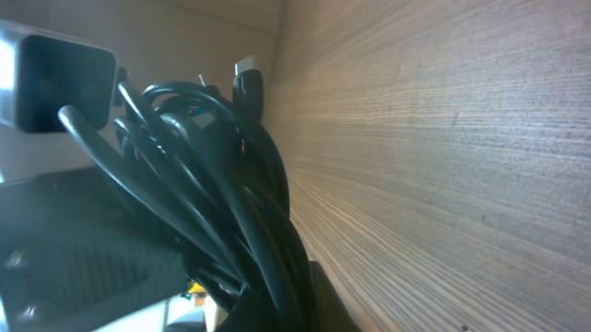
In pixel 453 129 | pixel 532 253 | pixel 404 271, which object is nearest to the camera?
pixel 532 253

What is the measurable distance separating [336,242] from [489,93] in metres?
0.292

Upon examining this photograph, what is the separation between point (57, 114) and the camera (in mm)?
136

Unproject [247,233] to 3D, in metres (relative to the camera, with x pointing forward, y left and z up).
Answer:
(0.082, 0.012, -0.019)

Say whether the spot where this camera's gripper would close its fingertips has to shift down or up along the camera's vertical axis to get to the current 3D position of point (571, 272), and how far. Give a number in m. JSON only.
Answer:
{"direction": "down", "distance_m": 0.033}

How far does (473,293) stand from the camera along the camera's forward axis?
0.246 meters

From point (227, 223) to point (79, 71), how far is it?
0.372 feet

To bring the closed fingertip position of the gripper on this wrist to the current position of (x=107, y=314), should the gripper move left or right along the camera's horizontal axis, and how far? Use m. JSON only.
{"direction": "left", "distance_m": 0.065}

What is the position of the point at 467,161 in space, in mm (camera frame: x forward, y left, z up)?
(264, -156, 3)

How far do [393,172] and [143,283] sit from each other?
12.03 inches

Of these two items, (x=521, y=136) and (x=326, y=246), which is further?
(x=326, y=246)

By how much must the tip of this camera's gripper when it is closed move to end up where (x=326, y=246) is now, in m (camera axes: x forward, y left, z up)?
(0.395, -0.056, -0.098)

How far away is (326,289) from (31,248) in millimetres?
102

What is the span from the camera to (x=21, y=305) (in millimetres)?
101

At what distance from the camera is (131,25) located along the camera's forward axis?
2.652 feet

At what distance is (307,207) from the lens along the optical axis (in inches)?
22.61

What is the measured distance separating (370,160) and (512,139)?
0.604 ft

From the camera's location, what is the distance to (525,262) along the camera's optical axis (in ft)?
0.694

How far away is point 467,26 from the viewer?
0.915 ft

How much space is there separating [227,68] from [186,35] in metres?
0.142

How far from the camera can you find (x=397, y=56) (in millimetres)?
372

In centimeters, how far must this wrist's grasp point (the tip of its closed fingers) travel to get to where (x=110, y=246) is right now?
6.4

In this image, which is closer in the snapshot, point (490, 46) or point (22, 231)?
point (22, 231)

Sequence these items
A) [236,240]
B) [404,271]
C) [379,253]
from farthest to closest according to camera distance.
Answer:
[379,253]
[404,271]
[236,240]

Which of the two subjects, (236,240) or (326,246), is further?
(326,246)

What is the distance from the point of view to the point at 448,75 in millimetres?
295

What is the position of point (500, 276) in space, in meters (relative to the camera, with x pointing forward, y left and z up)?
(0.227, -0.159, -0.085)
